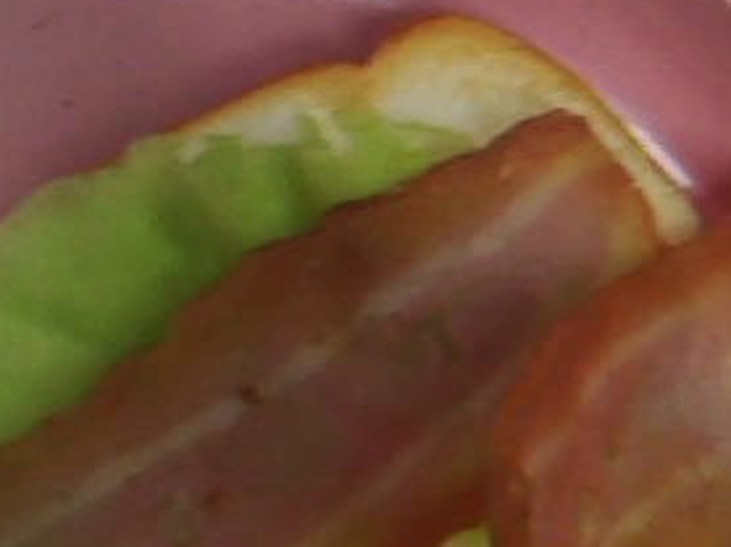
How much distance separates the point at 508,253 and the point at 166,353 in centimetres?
4.5

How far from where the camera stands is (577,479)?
0.156 m

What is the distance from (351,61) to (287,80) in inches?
0.48

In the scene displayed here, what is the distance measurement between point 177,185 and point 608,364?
58 millimetres

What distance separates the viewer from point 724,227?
0.174 metres

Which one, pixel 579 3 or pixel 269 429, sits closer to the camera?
pixel 269 429

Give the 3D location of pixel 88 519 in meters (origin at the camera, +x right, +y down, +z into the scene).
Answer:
(-0.032, 0.028, 0.153)

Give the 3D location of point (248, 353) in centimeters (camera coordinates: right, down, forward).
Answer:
(-1.4, 1.0, 15.9)

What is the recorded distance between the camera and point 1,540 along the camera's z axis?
151 mm

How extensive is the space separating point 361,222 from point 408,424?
0.026 metres

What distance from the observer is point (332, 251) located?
6.44 inches

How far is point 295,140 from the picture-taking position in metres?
0.170

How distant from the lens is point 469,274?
0.166 meters

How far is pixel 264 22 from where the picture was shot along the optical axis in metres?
0.188

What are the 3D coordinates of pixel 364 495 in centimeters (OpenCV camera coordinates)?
(0.0, 2.7, 15.8)

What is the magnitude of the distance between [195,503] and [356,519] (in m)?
0.019

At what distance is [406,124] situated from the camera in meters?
0.173

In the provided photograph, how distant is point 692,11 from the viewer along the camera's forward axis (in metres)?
0.182

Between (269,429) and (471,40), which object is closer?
(269,429)

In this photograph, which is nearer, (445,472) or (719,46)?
(445,472)

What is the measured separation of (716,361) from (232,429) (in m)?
0.063
